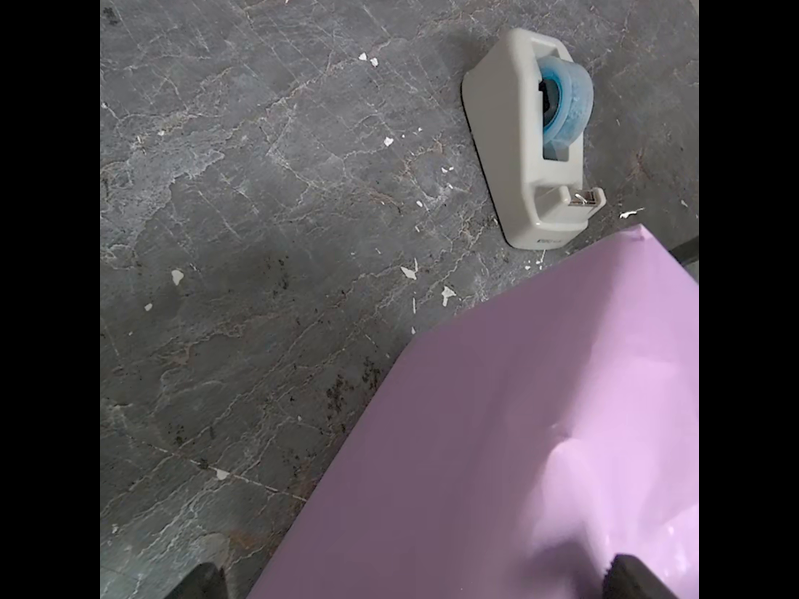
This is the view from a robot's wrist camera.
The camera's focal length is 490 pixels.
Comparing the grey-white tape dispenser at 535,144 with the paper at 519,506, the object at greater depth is the grey-white tape dispenser.
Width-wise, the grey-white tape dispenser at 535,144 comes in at 6.5 centimetres.
